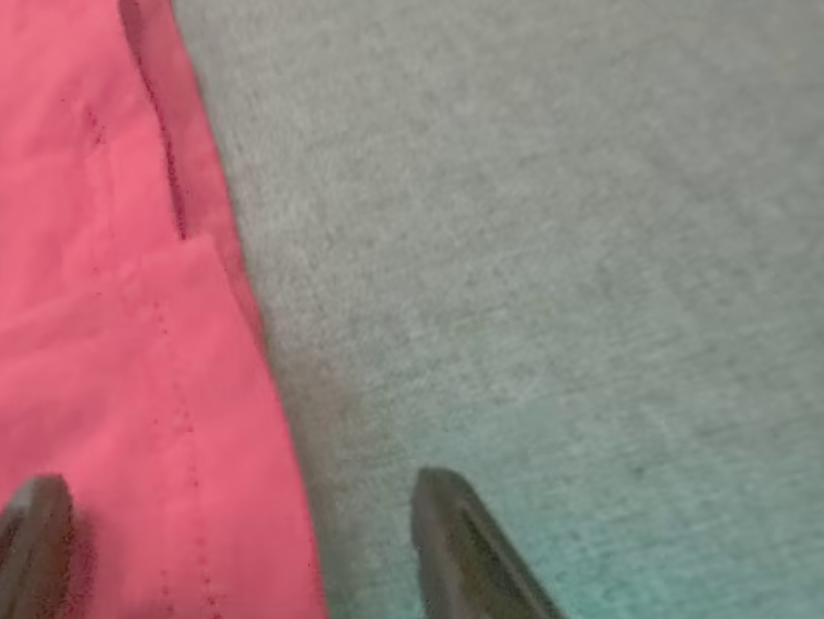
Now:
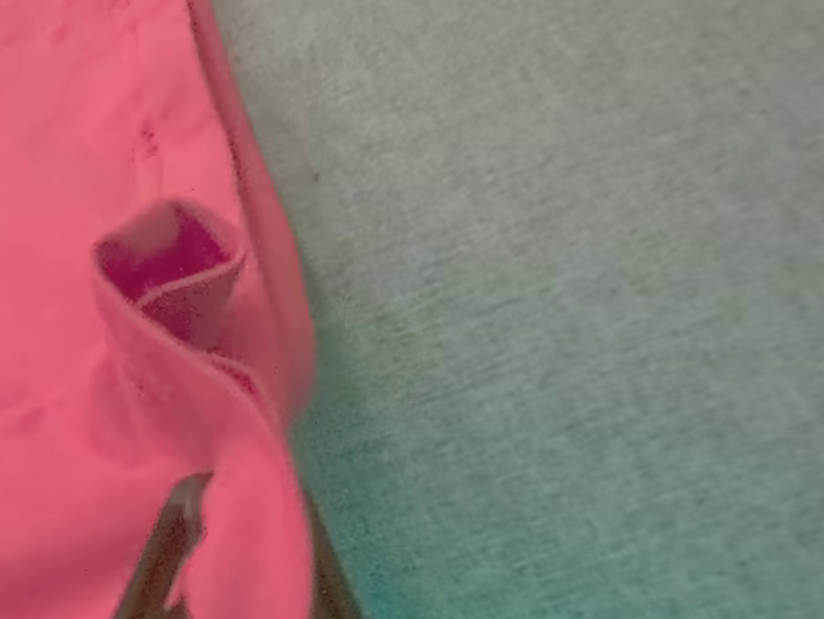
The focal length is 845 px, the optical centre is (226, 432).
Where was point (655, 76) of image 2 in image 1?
out of view
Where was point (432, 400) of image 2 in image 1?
out of view
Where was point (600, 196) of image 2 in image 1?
out of view
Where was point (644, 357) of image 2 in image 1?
out of view
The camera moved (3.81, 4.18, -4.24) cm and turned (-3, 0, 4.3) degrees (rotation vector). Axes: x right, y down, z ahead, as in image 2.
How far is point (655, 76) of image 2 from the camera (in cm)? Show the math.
Same point in image 1: out of view, so can't triangulate
Depth by eye ~ 15.0 cm
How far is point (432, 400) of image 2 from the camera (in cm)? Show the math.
Same point in image 1: out of view, so can't triangulate
Depth by eye ~ 13.4 cm
